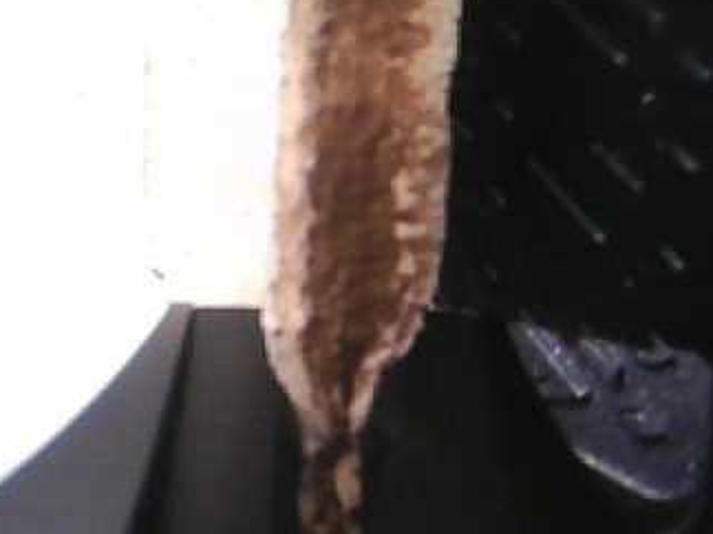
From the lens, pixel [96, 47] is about 0.411 m away.
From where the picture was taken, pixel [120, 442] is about 0.088 m away.
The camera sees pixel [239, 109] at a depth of 0.135 m.
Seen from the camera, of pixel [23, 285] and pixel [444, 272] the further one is pixel [23, 285].
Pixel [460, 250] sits 0.186 m from the camera.
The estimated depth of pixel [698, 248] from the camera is 0.146 m.
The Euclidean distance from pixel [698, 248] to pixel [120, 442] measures 0.089 m.
